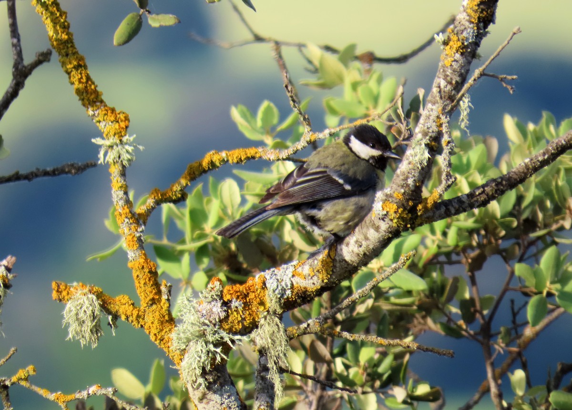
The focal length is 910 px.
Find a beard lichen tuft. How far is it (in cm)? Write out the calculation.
Pixel: (200, 343)
Opposite edges: (194, 300), (205, 389)
Apparent size = √((205 - 194)² + (389 - 300)²) = 90 px
Real size ≈ 5.1 cm
Depth = focal length × real size / apparent size = 910 × 5.1 / 90 = 51.6 cm
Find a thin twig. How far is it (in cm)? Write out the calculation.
Pixel: (323, 47)
Opposite edges: (188, 34), (426, 47)
Apparent size = √((426 - 188)² + (47 - 34)²) = 238 px
Real size ≈ 19.1 cm
Depth = focal length × real size / apparent size = 910 × 19.1 / 238 = 73.0 cm
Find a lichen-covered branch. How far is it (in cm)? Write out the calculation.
Pixel: (240, 158)
Opposite edges: (137, 213), (402, 94)
Apparent size = √((402 - 137)² + (213 - 94)²) = 290 px
Real size ≈ 17.5 cm
Depth = focal length × real size / apparent size = 910 × 17.5 / 290 = 54.9 cm
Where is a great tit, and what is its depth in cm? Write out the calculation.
Pixel: (328, 186)
Opposite edges: (223, 236), (389, 150)
Apparent size = √((389 - 223)² + (236 - 150)²) = 187 px
Real size ≈ 13.9 cm
Depth = focal length × real size / apparent size = 910 × 13.9 / 187 = 67.6 cm
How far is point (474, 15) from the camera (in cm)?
46.8
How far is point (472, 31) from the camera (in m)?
0.47
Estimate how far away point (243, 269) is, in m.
0.67
